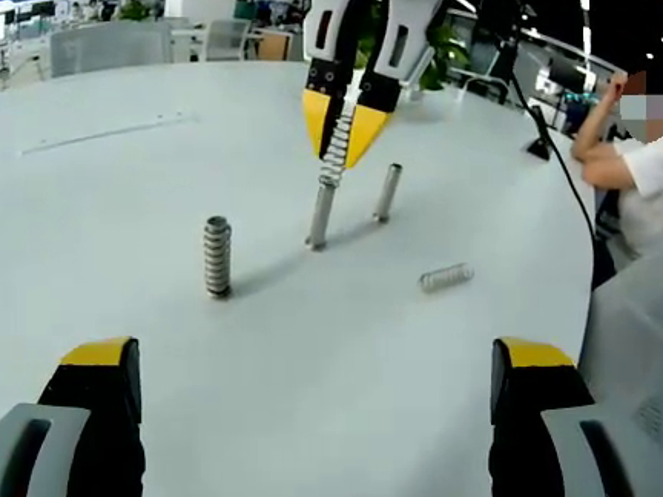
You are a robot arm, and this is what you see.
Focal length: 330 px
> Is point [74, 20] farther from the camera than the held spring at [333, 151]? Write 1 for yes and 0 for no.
1
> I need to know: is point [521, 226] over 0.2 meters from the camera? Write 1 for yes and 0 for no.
1
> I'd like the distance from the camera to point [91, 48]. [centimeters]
~66.2 centimeters
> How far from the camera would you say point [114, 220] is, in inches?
~9.0 inches
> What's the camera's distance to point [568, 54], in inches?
~151.5 inches
